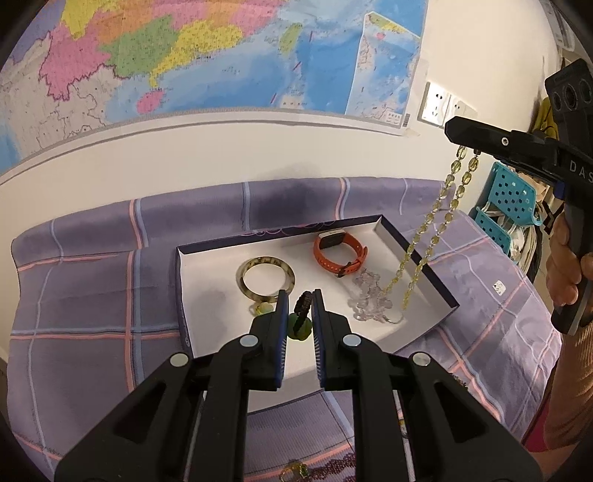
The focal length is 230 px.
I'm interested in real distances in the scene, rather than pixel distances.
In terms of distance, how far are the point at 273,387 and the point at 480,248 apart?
0.509 m

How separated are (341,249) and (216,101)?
0.843 feet

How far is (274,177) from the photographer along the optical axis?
34.2cm

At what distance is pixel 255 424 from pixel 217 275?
0.538ft

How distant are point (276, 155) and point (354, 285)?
213mm

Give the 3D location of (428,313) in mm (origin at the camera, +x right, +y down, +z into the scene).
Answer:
(168, 95, 249)

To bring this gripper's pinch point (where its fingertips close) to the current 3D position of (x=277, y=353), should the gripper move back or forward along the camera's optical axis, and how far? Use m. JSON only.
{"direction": "back", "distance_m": 0.055}

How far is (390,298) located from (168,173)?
1.103ft

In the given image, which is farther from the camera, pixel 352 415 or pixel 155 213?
pixel 155 213

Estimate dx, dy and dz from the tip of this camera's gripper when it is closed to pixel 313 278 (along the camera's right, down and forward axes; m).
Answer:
(0.019, 0.011, 0.137)

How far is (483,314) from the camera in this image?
251 mm

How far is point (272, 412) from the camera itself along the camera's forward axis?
15.1cm

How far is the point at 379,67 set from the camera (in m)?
0.268

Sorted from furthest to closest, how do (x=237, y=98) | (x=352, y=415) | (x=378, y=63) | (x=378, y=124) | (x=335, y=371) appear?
(x=378, y=124), (x=378, y=63), (x=237, y=98), (x=352, y=415), (x=335, y=371)

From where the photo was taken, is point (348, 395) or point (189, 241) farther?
point (189, 241)

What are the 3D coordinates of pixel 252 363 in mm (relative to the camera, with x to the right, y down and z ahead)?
(-16, 44, 71)

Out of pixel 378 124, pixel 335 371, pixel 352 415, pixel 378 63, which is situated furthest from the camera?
pixel 378 124

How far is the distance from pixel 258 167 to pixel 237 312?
20.7 centimetres

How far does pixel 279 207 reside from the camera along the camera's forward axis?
35.0 centimetres

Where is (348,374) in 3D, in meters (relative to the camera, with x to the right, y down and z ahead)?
(0.017, 0.046, 0.067)

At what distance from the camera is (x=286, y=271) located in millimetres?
265

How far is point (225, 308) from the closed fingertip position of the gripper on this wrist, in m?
0.120

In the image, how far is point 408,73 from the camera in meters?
0.286

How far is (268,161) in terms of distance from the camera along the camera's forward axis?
0.321m

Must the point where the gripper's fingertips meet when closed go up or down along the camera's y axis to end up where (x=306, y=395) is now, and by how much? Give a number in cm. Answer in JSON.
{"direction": "down", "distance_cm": 8.6}

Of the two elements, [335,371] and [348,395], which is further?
[348,395]

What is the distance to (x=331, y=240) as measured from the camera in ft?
0.991
